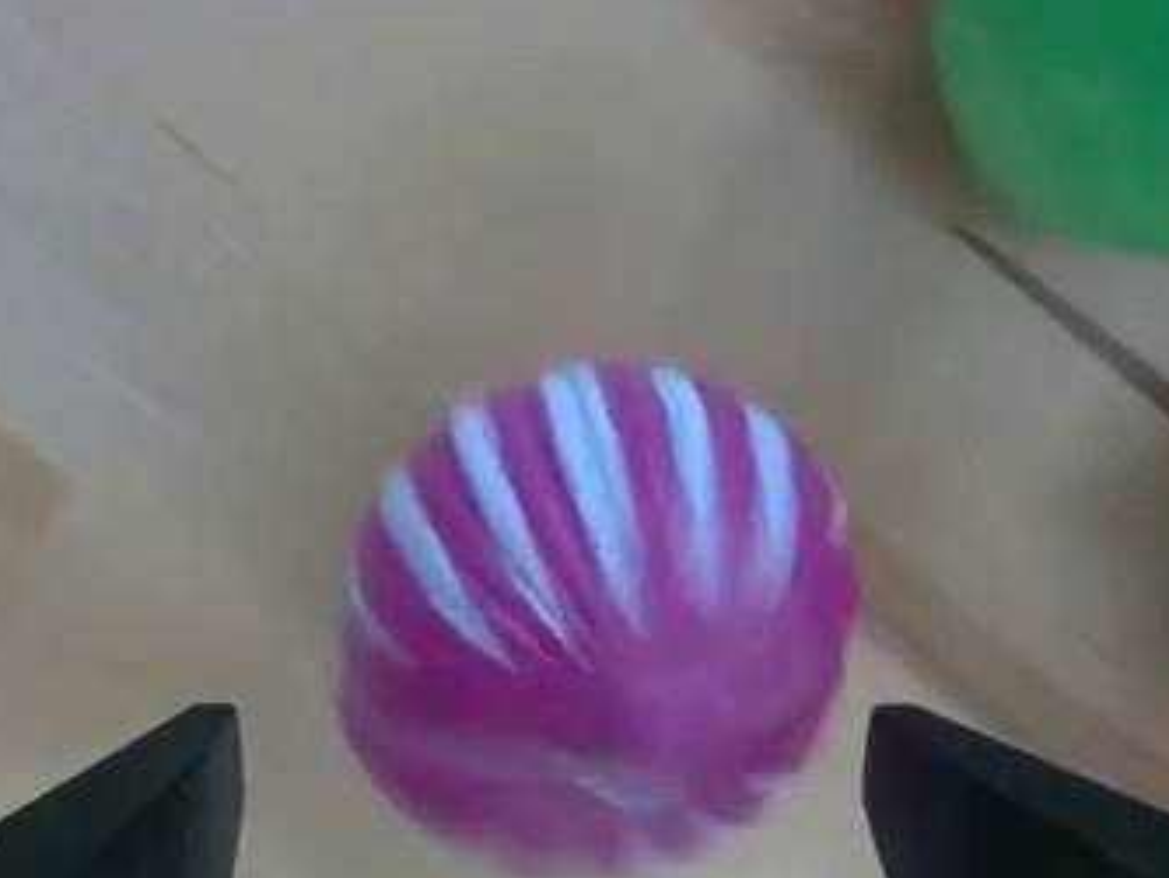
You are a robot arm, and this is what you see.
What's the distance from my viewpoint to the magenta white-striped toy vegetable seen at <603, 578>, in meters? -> 0.115 m
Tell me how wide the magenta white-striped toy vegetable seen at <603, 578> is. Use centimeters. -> 5.4 cm
